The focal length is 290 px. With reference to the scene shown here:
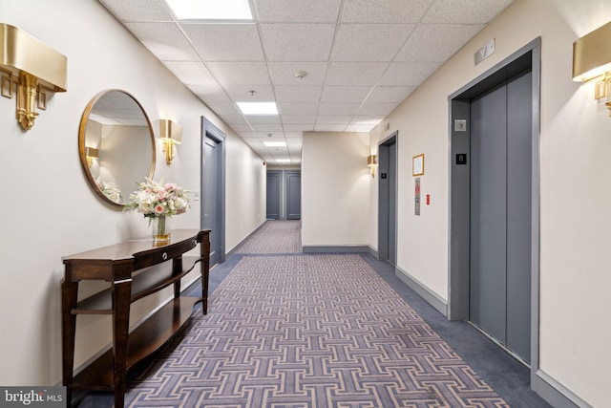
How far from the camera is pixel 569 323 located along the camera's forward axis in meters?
1.57

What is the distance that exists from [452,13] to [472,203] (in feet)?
5.16

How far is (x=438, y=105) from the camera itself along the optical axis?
3.04m

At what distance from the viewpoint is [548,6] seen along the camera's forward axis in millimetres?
1697

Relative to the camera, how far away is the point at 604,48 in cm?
129

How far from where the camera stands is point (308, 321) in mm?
2787

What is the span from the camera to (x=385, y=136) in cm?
486

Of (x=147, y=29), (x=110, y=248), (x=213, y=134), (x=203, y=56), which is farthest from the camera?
(x=213, y=134)

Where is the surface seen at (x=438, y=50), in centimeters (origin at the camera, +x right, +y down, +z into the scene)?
(118, -136, 261)

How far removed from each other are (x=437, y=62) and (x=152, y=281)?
316cm

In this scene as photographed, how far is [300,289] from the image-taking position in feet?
12.3

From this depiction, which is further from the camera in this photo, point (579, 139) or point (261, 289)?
point (261, 289)

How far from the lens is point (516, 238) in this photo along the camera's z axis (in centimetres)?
220

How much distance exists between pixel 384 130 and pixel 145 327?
4.27m

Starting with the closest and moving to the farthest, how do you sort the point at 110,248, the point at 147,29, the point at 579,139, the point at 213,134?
1. the point at 579,139
2. the point at 110,248
3. the point at 147,29
4. the point at 213,134

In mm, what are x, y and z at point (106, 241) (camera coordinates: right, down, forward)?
(-1393, 261, 2062)

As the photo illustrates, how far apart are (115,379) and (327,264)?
12.4 feet

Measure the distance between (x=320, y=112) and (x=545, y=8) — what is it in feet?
9.97

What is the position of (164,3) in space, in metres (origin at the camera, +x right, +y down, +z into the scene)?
(-0.94, -1.34, 1.96)

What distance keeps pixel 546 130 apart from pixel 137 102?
2884 millimetres

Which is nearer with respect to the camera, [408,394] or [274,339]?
[408,394]

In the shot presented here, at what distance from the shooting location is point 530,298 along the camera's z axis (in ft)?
6.66

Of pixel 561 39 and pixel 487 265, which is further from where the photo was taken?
pixel 487 265
